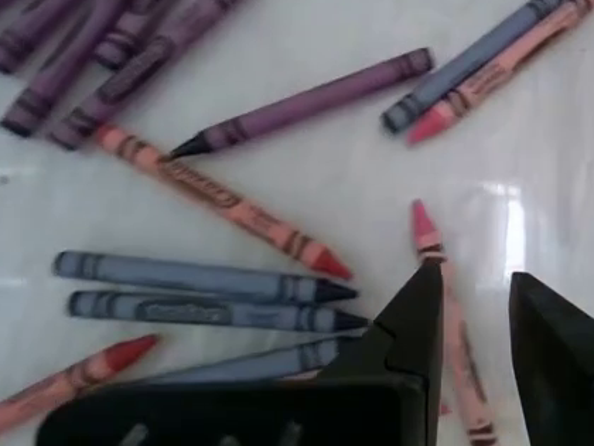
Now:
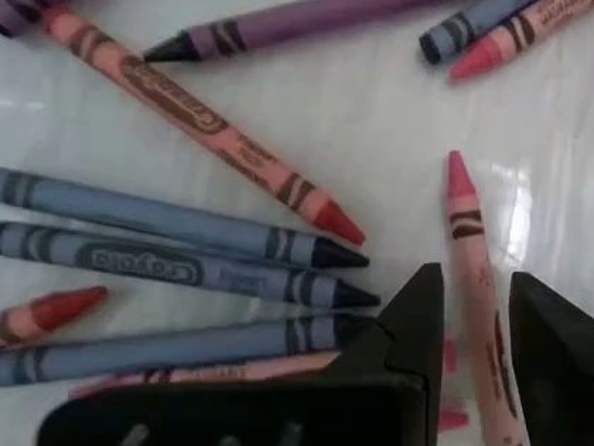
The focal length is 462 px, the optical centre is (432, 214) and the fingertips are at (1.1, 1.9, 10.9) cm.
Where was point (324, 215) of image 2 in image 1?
[320, 260]
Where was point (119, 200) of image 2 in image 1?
[162, 266]
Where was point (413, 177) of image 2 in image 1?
[386, 224]
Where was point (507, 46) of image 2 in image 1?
[448, 114]
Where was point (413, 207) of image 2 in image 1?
[389, 247]
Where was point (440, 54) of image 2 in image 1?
[396, 126]
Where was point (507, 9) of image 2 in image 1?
[445, 86]
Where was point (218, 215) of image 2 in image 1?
[238, 270]
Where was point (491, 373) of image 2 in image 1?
[463, 369]
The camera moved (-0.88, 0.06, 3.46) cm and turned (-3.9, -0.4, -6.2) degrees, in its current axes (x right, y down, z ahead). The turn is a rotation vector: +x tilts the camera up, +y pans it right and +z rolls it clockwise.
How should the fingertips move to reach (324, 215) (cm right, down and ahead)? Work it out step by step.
Match in image 1: (320, 260)
Lens distortion: small
Without the rotation = (320, 260) rotated by (3.9, 0.4, 6.2) degrees = (321, 216)
Disparity in x = 321 - 324 = -3 px, too small to triangulate
Estimated depth ≈ 11.2 cm
Right of the camera = (x - centre x) × depth / focal length = (324 - 432) × 11.2 / 462 = -2.6 cm
Down from the camera = (y - centre y) × depth / focal length = (215 - 214) × 11.2 / 462 = 0.0 cm
Offset = (right, down, depth) - fingertips = (-2.6, 0.0, 11.2) - (1.1, 1.9, 10.9) = (-3.7, -1.9, 0.3) cm
Is that point where the fingertips would close? maybe
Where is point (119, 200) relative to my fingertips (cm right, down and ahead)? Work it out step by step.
Match in image 1: (162, 266)
Lens distortion: small
Without the rotation = (162, 266) rotated by (3.9, 0.4, 6.2) degrees = (165, 205)
Disparity in x = 165 - 119 = 46 px
Pixels from centre = 165 - 432 = -267 px
Depth = (focal length × move right - pixels from centre × move ahead) / disparity = (462 × (-0.88) - (-267) × 3.46) / 46 = (-406.56 - (-923.82)) / 46 = 517.26 / 46 = 11.2 cm
Right of the camera = (x - centre x) × depth / focal length = (119 - 432) × 11.2 / 462 = -7.6 cm
Down from the camera = (y - centre y) × depth / focal length = (200 - 214) × 11.2 / 462 = -0.3 cm
Offset = (right, down, depth) - fingertips = (-7.6, -0.3, 11.2) - (1.1, 1.9, 10.9) = (-8.7, -2.2, 0.3) cm
Is that point where the fingertips would close? no
